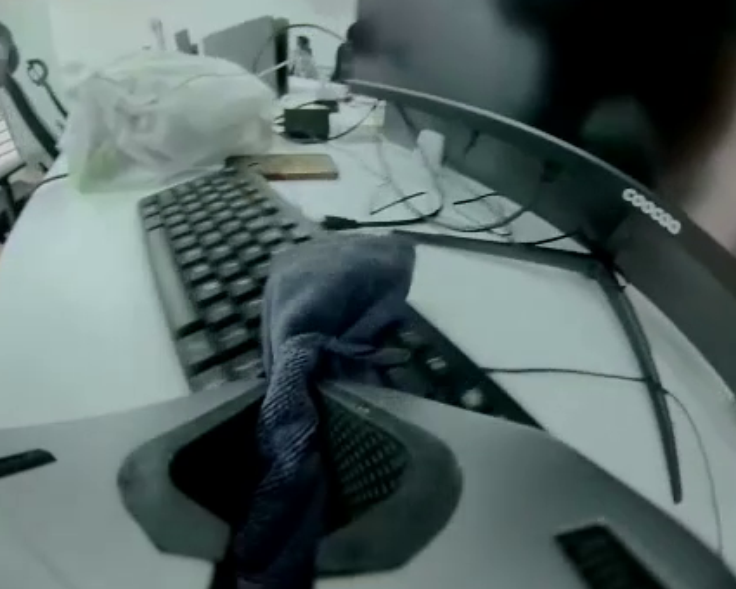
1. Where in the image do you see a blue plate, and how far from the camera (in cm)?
Not in frame.
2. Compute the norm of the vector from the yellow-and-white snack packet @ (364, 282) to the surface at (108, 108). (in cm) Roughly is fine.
Not found.
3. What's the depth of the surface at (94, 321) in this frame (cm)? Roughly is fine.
12
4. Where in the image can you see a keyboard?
(200, 246)
